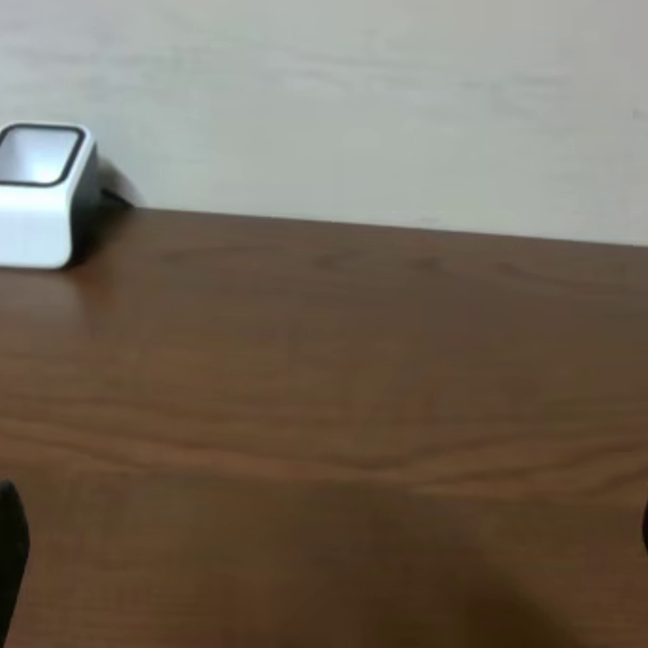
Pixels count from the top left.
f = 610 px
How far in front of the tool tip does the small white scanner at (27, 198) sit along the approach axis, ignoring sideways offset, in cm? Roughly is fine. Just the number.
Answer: 37
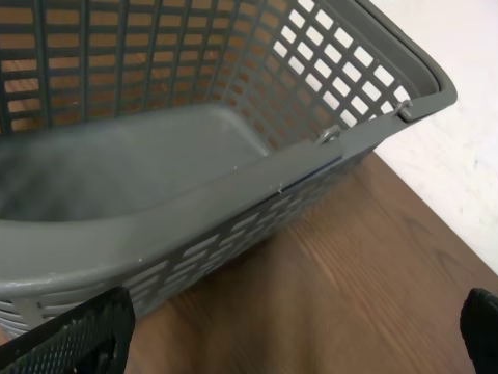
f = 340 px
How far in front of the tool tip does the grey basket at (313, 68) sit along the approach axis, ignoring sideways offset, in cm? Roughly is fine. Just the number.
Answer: 38
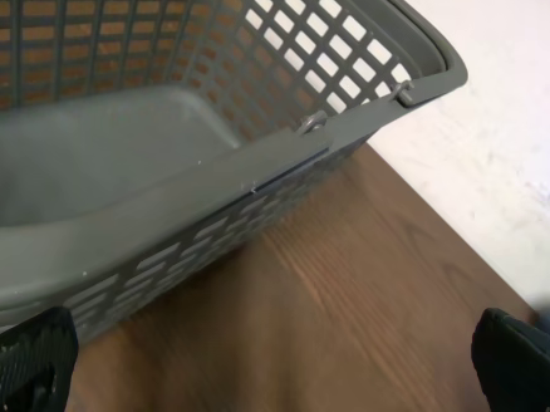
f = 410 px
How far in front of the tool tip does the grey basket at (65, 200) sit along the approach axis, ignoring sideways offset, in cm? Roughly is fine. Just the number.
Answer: 26
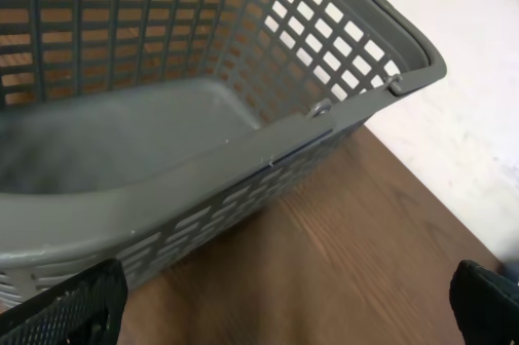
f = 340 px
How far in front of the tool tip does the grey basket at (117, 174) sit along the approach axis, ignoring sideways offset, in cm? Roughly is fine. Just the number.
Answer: 25
